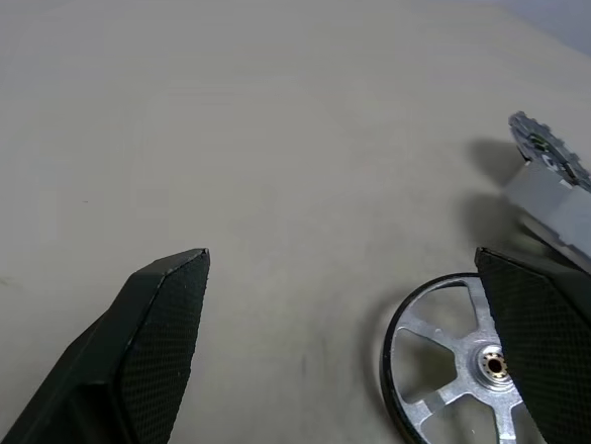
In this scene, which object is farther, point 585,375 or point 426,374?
point 426,374

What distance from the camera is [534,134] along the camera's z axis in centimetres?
24.5

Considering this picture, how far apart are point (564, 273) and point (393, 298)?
0.363ft

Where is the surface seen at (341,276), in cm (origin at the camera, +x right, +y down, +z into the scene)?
(2.2, 2.5, 18.6)

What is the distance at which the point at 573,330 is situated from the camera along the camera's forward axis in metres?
0.065

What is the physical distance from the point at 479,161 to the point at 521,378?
0.228 meters

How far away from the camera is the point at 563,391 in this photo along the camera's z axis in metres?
0.068

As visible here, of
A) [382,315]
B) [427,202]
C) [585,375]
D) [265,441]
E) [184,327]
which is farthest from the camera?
[427,202]

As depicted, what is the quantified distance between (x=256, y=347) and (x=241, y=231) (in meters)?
0.062

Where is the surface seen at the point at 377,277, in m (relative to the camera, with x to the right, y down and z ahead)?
(0.039, 0.026, 0.189)

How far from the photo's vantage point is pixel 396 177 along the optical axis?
0.250m

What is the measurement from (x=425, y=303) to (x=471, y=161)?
142 mm

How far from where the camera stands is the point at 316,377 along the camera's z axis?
0.491 ft

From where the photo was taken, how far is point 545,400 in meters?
0.073

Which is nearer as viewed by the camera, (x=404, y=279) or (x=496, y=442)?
(x=496, y=442)

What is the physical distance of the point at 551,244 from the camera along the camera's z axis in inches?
7.83

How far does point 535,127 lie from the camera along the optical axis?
251 millimetres

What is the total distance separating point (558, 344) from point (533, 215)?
15.1cm

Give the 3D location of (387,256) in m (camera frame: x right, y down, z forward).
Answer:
(0.046, 0.017, 0.201)

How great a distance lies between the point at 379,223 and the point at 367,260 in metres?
0.030

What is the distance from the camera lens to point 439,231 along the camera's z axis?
221 mm

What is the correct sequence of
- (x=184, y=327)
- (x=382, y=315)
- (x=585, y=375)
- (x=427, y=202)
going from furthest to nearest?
(x=427, y=202) > (x=382, y=315) > (x=184, y=327) > (x=585, y=375)
